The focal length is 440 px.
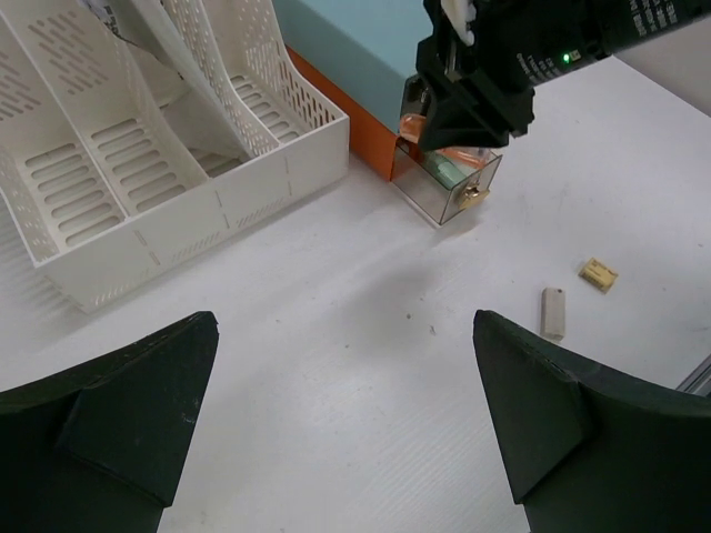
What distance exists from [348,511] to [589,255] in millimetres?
370

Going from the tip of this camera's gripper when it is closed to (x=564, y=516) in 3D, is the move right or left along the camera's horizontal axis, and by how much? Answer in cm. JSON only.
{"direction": "right", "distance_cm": 4.7}

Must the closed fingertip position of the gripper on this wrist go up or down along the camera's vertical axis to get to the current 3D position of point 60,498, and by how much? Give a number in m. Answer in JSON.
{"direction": "down", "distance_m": 0.022}

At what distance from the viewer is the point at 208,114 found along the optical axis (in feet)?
1.57

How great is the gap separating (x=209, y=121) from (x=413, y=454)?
41.6cm

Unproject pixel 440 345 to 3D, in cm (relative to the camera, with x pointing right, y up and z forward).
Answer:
(8.0, -7.1, 42.5)

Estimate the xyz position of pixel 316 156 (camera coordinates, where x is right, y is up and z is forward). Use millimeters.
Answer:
(-46, 127, 472)

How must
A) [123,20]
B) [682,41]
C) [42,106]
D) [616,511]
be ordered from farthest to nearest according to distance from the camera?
[682,41], [42,106], [123,20], [616,511]

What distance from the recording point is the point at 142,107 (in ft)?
1.75

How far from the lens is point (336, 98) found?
20.14 inches

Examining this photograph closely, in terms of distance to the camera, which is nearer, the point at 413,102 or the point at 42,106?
the point at 413,102

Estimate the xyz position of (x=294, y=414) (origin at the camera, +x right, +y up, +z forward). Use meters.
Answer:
(-0.057, -0.126, 0.386)

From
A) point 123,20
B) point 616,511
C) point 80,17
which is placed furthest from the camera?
point 80,17

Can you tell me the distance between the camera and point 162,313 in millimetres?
431

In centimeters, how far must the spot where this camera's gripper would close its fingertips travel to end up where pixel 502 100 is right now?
19.8

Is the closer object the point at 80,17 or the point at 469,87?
the point at 469,87

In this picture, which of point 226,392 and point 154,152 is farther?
point 154,152

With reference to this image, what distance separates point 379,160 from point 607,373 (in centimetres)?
45.3

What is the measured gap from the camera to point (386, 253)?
47.7 cm

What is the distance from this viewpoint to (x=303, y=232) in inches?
19.22

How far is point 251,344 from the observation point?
418 mm

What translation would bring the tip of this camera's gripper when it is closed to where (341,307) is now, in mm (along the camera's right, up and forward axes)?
(-11, -18, 293)

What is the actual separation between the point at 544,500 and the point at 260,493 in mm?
314

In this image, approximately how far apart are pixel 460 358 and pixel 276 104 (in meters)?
0.41

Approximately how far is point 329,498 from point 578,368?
0.32 meters

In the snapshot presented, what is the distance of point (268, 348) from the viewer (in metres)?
0.42

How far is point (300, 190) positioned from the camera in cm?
49.8
